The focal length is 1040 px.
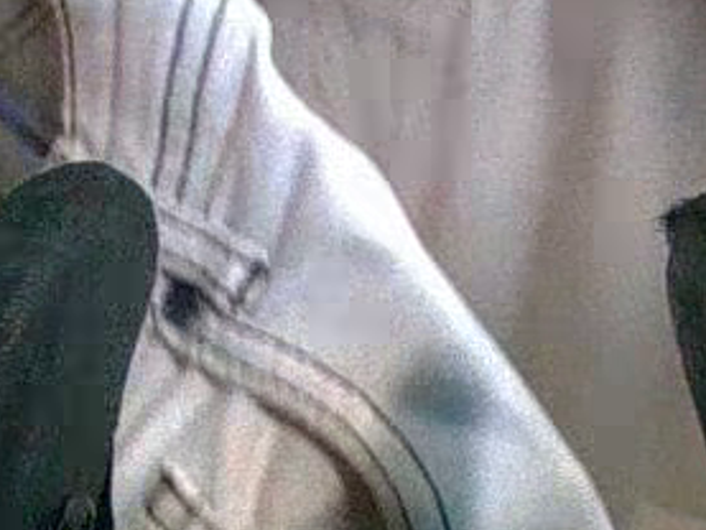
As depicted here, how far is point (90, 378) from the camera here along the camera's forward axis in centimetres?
8.4

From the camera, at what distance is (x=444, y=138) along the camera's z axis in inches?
13.93

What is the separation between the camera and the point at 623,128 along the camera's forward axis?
0.335 metres

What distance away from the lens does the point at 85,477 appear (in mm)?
84

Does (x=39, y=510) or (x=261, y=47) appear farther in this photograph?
(x=261, y=47)

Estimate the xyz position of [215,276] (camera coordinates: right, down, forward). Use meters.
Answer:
(-0.022, 0.002, 0.168)

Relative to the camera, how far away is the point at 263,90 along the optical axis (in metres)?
0.165

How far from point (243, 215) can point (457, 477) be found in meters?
0.052

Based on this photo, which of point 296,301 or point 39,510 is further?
point 296,301

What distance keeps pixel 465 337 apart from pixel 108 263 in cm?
8.1

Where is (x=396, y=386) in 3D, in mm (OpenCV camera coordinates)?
(6, 18, 160)

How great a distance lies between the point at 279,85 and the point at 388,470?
0.204ft

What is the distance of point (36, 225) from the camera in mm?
83

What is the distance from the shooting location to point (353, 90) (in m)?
0.358

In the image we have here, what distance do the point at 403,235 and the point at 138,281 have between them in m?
0.073

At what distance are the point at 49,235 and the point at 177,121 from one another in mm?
87

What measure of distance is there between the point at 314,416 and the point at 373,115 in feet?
0.697

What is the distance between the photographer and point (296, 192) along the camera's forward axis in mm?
166

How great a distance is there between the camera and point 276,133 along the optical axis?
0.166 meters

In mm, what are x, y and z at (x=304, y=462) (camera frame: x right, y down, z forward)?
(-7, 29, 162)
